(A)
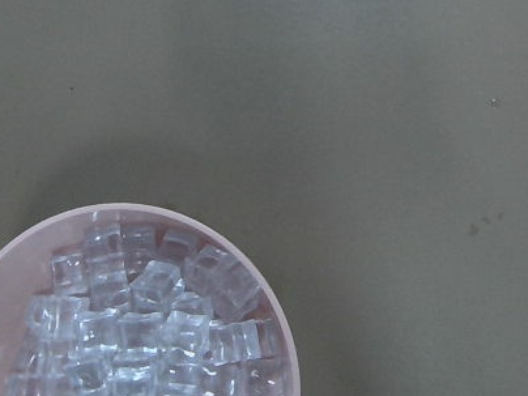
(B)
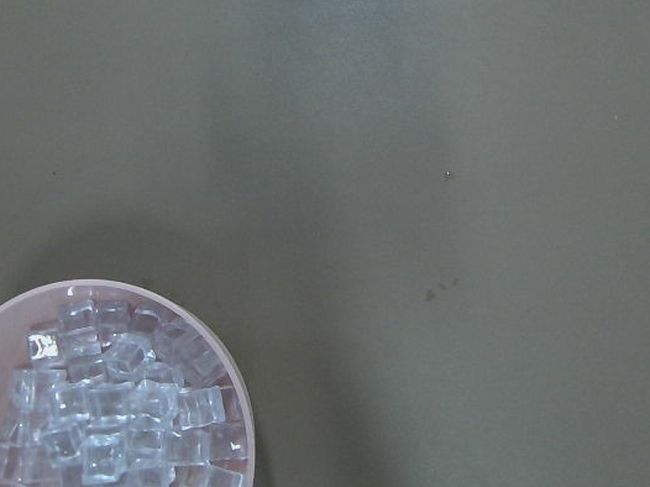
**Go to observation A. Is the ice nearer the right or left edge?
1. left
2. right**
1. left

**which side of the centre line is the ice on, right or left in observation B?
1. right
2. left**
2. left

